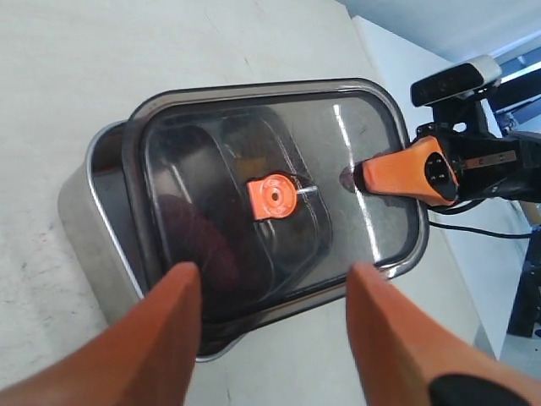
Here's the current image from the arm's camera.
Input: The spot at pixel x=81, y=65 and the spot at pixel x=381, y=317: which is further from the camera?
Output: the spot at pixel x=81, y=65
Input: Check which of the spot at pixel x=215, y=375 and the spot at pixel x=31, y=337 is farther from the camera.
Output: the spot at pixel x=215, y=375
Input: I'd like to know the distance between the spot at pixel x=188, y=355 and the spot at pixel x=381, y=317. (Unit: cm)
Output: 4.9 cm
